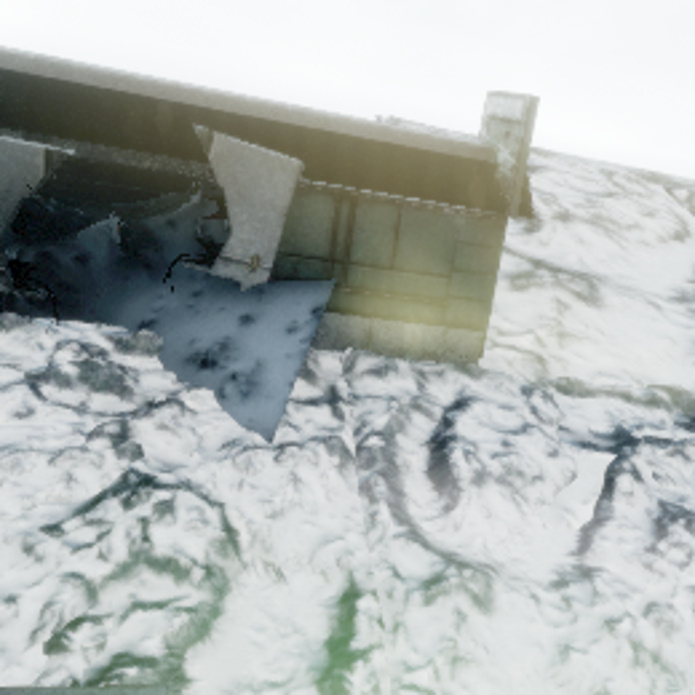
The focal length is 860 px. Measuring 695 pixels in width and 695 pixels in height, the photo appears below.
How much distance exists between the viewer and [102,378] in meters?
11.7

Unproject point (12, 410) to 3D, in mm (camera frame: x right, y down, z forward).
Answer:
(-3685, 778, 10791)

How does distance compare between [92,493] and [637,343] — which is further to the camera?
[637,343]

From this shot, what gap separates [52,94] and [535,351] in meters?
8.05

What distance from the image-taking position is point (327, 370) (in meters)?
12.9

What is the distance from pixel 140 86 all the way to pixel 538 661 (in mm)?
10033

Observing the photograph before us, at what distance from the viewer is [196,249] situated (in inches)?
551

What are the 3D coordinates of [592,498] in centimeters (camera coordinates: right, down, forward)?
(324, 200, 1083)

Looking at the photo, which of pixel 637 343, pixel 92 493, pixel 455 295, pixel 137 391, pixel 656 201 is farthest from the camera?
pixel 656 201

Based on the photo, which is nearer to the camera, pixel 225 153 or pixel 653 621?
pixel 653 621

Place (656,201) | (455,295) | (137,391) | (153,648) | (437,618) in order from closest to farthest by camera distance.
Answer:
(153,648) → (437,618) → (137,391) → (455,295) → (656,201)

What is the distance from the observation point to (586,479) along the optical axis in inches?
439

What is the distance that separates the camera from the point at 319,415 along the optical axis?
11680 mm

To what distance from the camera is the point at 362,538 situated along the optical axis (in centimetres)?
958

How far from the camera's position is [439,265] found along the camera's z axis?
44.1 ft

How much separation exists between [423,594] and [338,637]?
101cm

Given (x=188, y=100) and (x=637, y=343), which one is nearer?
(x=188, y=100)

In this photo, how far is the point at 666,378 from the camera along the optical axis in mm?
14676

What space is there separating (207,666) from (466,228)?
785cm

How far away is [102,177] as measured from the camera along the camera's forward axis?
16.6m

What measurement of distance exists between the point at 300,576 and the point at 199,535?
42.8 inches

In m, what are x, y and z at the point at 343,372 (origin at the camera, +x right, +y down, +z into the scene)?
(0.02, 0.41, 13.07)

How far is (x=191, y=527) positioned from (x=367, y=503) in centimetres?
208
